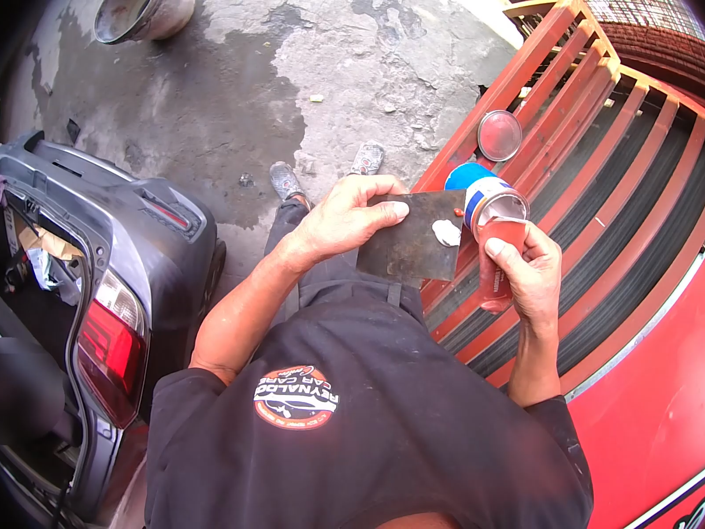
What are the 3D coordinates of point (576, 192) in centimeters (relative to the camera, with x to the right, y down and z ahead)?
(70.3, -24.1, 62.2)

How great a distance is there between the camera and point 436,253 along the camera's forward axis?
0.319m

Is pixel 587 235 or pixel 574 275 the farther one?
pixel 574 275

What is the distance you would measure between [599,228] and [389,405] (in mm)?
784

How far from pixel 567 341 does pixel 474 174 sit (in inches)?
22.66

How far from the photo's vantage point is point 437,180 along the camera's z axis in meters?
0.720

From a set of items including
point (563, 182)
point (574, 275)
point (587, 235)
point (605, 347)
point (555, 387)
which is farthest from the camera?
point (563, 182)

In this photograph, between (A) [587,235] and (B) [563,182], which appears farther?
(B) [563,182]

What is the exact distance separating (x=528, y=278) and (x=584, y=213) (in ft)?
2.719

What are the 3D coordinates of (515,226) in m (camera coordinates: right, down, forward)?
(0.167, -0.041, 0.242)

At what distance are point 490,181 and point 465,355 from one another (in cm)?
60.0

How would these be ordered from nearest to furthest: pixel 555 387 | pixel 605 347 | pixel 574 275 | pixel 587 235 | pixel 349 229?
pixel 349 229 < pixel 555 387 < pixel 605 347 < pixel 587 235 < pixel 574 275

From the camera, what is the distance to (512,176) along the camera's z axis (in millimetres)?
721

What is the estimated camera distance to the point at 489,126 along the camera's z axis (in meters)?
0.613

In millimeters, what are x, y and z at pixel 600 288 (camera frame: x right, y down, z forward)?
(676, 59, 511)

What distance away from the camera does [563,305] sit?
669 millimetres

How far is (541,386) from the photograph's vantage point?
0.284 m

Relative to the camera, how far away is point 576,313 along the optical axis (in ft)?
1.838

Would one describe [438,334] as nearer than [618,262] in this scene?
No

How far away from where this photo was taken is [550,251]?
23.0cm

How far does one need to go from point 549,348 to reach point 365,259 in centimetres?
26.1

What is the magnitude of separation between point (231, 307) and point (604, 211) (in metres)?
0.948

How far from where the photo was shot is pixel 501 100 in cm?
57.4
